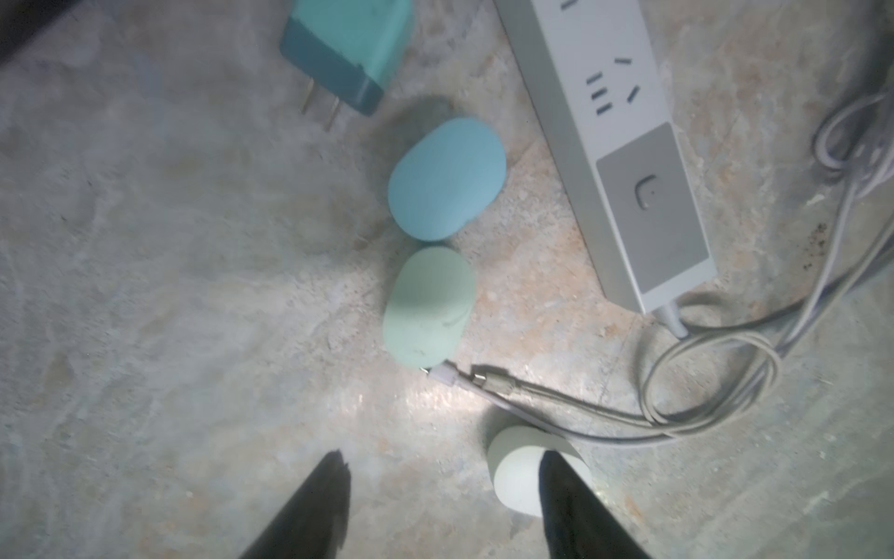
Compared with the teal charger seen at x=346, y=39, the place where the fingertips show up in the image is lower.
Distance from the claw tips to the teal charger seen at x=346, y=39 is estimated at 15.8 cm.
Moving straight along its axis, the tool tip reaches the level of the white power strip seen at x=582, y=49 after 11.1 cm.
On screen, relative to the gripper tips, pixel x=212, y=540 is lower.
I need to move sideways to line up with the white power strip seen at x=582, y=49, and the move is 6.5 cm to the right.
